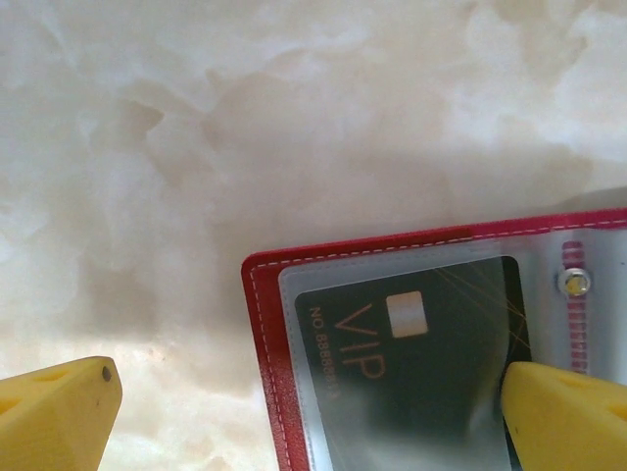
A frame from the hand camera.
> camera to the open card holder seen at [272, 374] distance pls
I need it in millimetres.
~104 millimetres.
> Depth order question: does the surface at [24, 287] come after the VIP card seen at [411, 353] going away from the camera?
Yes.
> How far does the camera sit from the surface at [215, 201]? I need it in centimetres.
~10.6 centimetres.
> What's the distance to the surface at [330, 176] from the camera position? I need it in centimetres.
~9.8 centimetres.
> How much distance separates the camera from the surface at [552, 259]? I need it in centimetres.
~8.7 centimetres.
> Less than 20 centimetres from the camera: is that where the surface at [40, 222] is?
Yes.
